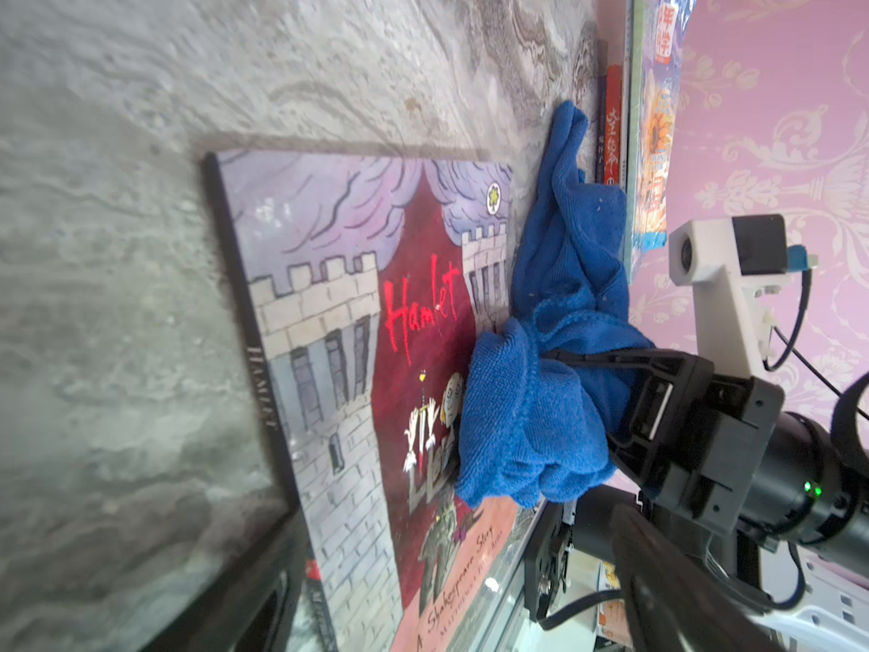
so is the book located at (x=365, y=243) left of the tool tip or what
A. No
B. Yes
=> B
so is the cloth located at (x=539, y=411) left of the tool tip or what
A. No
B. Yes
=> A
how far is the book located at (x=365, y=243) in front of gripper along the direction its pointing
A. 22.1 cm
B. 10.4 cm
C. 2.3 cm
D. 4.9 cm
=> D
